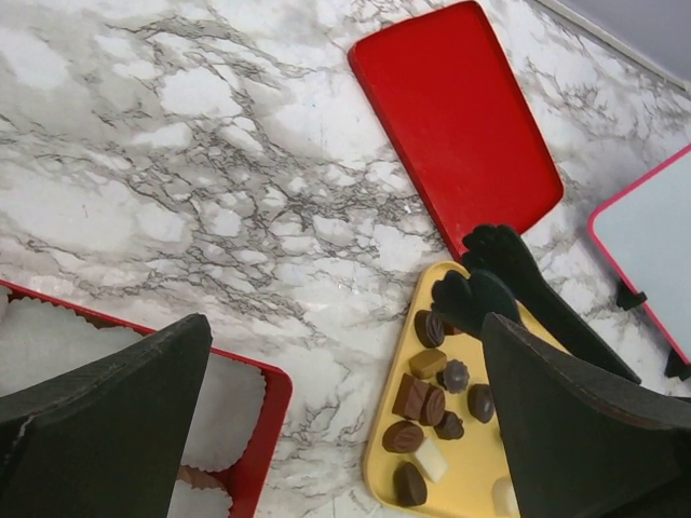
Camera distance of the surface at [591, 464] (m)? 0.076 m.
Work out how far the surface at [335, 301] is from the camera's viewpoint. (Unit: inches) 15.3 in.
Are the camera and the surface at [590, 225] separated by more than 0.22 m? Yes.
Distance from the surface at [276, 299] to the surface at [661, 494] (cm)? 31.9 cm.
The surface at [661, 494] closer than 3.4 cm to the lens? No.
